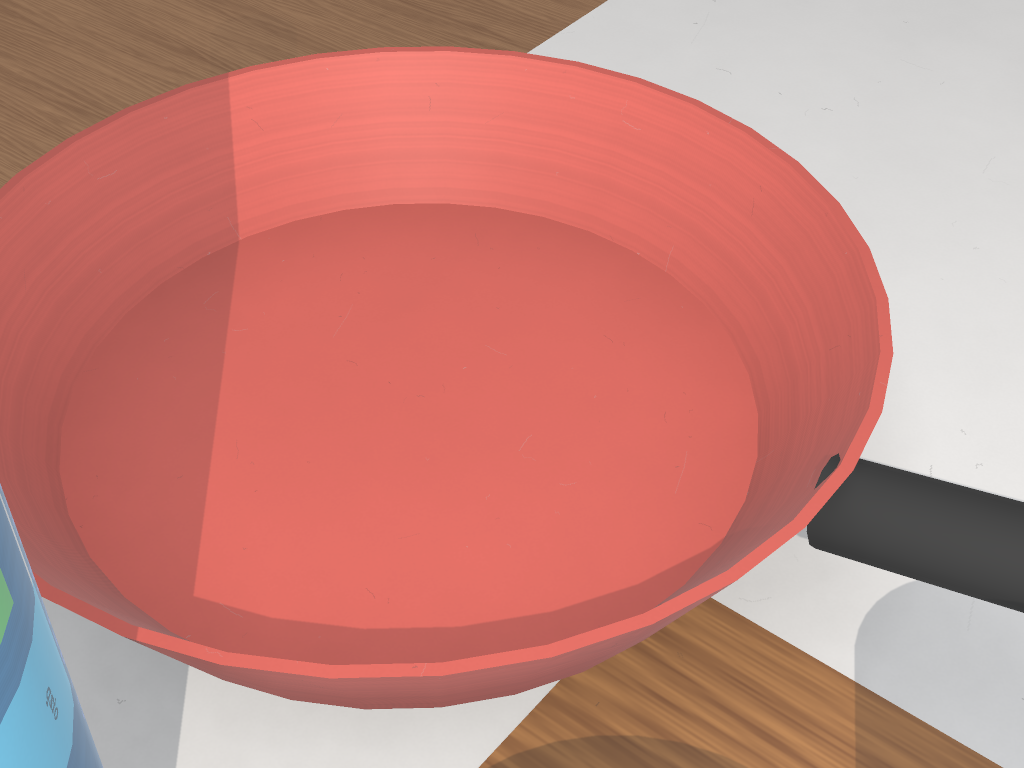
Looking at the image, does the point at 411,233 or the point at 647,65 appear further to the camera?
the point at 647,65

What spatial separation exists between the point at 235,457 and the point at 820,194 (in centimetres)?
17.1

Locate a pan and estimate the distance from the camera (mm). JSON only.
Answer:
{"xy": [443, 375], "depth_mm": 378}

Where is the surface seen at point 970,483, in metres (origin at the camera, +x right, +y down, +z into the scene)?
(0.119, 0.026, 0.354)

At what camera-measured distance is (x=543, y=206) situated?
17.05 inches

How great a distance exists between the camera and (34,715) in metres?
0.197

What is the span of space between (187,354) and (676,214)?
149 millimetres

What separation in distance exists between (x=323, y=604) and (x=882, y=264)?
20.9 centimetres

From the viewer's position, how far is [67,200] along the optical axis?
38.7 cm

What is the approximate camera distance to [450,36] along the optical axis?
1.903 meters

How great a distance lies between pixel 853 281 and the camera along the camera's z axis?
350mm

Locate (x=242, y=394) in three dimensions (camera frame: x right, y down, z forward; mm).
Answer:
(-73, 3, 372)

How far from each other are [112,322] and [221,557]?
98 millimetres

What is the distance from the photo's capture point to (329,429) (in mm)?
362

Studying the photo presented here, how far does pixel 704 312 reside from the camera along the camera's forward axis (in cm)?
39.9

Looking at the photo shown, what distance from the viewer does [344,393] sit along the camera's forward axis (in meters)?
0.373

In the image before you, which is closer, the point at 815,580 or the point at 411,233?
the point at 815,580

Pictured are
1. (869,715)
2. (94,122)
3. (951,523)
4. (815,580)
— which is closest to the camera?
(951,523)
